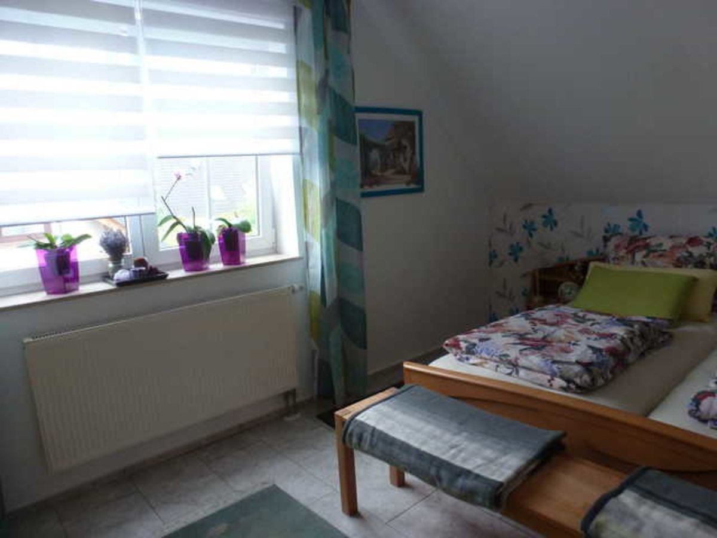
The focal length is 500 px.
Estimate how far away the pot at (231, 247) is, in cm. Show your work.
Edges: (231, 227), (231, 266)
Real size: about 21.3 cm
Apparent size = 266 - 227 = 39 px
Distance = focal length * real size / apparent size = 500 * 21.3 / 39 = 273.1 cm
